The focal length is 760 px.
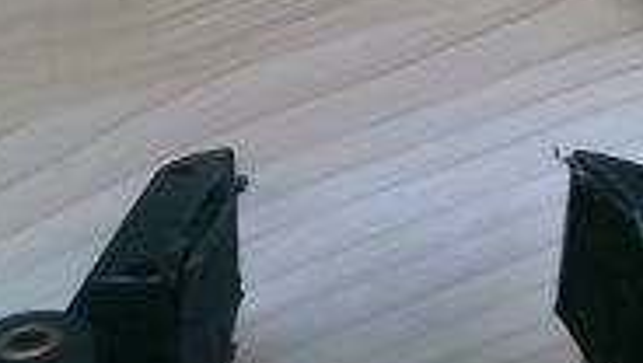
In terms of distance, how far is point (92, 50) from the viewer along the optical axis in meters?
0.146

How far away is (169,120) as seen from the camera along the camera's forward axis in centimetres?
13.9

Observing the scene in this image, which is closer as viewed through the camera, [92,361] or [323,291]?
[92,361]

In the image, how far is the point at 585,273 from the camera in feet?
0.304

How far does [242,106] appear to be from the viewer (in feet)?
0.466

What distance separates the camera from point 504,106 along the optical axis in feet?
0.478

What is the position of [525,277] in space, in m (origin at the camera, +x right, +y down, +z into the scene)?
(0.034, 0.016, 0.128)

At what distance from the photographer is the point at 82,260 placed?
125 mm

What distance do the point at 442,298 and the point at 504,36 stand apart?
6.0 cm

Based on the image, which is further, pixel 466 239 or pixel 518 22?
pixel 518 22

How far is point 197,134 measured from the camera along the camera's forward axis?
0.138m

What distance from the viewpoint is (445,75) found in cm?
14.9

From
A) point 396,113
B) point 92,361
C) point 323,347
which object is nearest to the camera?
point 92,361

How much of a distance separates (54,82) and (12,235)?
3.2cm

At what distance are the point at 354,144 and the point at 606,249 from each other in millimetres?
60

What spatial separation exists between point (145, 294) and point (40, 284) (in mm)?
58

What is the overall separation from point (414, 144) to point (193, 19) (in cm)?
5.1

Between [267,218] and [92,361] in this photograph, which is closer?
[92,361]

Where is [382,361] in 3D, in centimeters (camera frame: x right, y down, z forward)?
(1.0, 2.8, 11.9)

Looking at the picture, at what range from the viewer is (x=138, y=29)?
150 mm

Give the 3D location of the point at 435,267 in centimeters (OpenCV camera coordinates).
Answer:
(1.9, 1.4, 12.8)

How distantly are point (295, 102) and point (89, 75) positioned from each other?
1.55 inches

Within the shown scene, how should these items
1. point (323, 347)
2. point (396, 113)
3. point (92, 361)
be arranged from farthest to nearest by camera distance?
1. point (396, 113)
2. point (323, 347)
3. point (92, 361)
